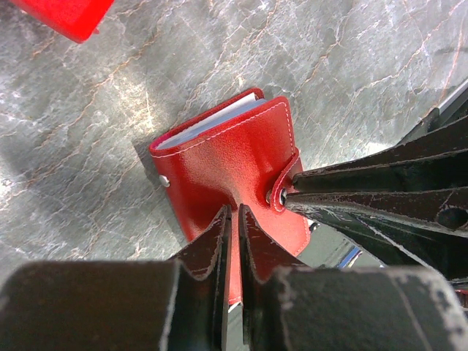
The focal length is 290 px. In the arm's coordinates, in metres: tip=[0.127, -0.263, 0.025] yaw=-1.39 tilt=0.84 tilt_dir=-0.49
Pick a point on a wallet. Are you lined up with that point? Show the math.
Wallet: at (241, 160)
Spot straight below the gripper: (215, 204)
Error right in the picture ≈ 0.005 m
Error up in the picture ≈ 0.028 m
Picture right, in the arm's axes = (cos(yaw), sin(yaw)) = (cos(-1.39), sin(-1.39)) = (0.180, -0.984)
Picture up, in the arm's axes = (-sin(yaw), cos(yaw)) = (0.984, 0.180)
Move = error right * picture right + error up * picture up = 0.005 * (0.180, -0.984) + 0.028 * (0.984, 0.180) = (0.028, 0.000) m
Target = tip + move = (0.127, -0.263) + (0.028, 0.000) = (0.155, -0.263) m
Distance to move = sqrt(0.028^2 + 0.000^2) = 0.028 m
Lined up (within 0.02 m)? 0.028 >= 0.02, so no
